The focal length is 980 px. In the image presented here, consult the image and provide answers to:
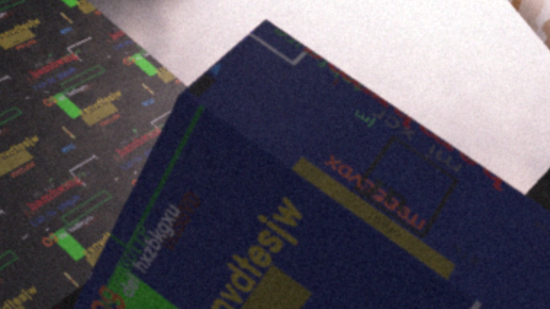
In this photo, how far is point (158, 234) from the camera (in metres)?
0.30

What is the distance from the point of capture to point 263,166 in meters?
0.27

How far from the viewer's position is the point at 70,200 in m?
0.47

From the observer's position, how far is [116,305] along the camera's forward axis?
1.077ft

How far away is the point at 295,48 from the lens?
309mm

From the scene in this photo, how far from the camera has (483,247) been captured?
0.28 m

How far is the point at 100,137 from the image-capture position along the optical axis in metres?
0.51

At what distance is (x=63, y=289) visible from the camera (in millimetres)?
429

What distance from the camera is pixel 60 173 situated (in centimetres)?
47.5
